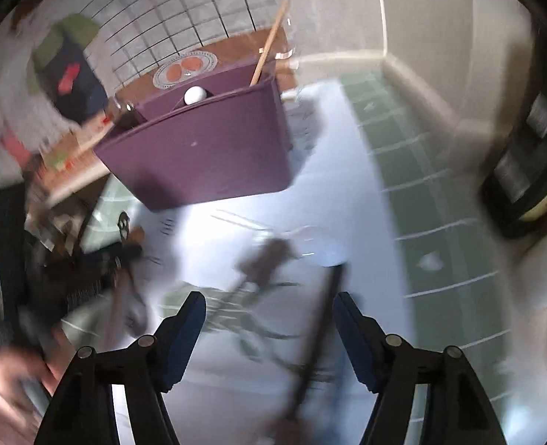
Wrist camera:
Q: Find the real distance, not the image one, between the surface at [324, 412] and the surface at [163, 165]. A rough figure will do. Reply in plain English.
A: Close to 238 millimeters.
Q: Where along the depth axis is the surface at [347, 105], counting from the camera? A rough figure will do. Reply in plain English.
A: It's 248 millimeters away.
Q: The surface at [217, 289] is it farther from camera than the surface at [389, 345]? Answer yes or no.
A: Yes
Q: Work out how far the surface at [258, 376] is from the surface at [217, 289]. A rough figure will do. Reply in plain English.
A: Just about 77 millimeters.
Q: how about the surface at [163, 165], is it farther than 500 millimeters from the camera
Answer yes or no.
A: No
Q: Depth-wise, the surface at [258, 376] or the surface at [154, 209]: which comes first? Reply in plain English.
A: I'd say the surface at [258, 376].
